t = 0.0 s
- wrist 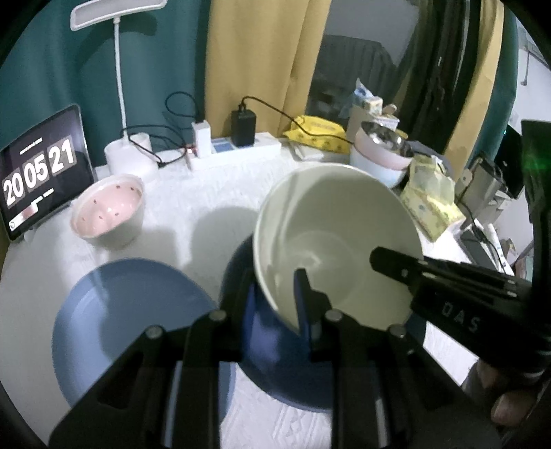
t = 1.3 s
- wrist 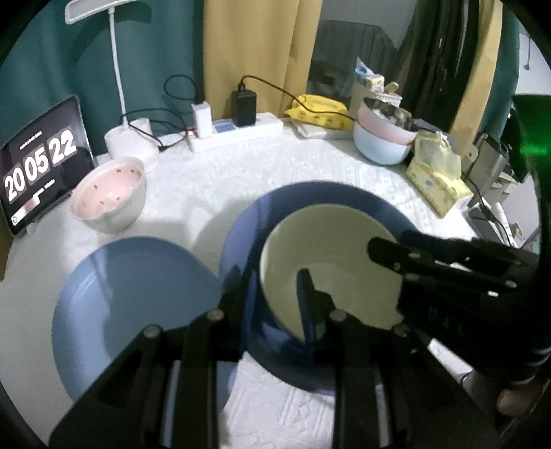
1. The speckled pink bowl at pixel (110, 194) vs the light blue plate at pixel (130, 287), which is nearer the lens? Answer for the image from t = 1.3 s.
The light blue plate
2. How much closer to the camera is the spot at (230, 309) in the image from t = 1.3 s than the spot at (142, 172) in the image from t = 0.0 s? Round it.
24 cm
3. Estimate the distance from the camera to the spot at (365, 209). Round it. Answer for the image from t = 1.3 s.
18 cm
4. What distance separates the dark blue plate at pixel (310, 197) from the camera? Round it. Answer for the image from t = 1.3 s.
19 cm
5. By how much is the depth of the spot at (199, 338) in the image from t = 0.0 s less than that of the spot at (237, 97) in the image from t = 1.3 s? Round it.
26 cm
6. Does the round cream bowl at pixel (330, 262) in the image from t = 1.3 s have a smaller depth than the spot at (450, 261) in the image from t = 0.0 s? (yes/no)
No
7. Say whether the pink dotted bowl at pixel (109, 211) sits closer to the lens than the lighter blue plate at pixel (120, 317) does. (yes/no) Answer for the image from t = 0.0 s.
No
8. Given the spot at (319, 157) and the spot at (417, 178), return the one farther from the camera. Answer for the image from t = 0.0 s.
The spot at (319, 157)
